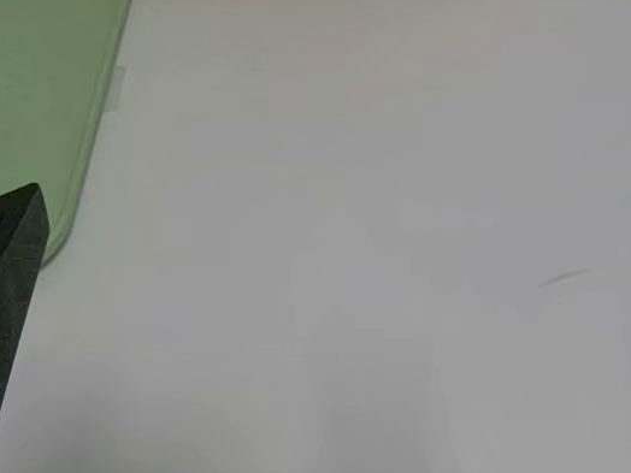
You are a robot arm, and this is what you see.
**Question:** Hey, which is nearer the camera, the spot at pixel <55, 199> or the spot at pixel <353, 60>?
**Answer:** the spot at pixel <55, 199>

**Question:** What's the length of the vector from the spot at pixel <367, 259> to the spot at pixel <353, 60>?
**Answer:** 4.6 in

**Question:** How far away does the spot at pixel <518, 49> sit from the point where this was shot?
**Answer:** 15.1 in

**Question:** The spot at pixel <367, 259> — depth?
**Answer:** 12.2 in

**Question:** I'd like the distance from the camera to the spot at pixel <55, 299>.
**Answer:** 11.8 in

